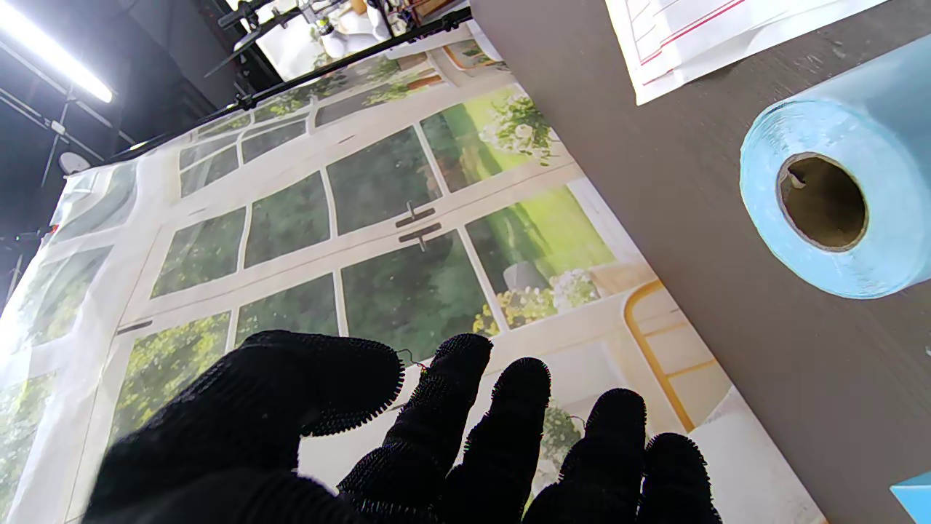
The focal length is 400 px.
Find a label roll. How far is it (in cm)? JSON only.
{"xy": [836, 196], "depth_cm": 16.1}
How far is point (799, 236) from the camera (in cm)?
17.8
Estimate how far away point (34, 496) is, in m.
0.529
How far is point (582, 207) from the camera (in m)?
0.602
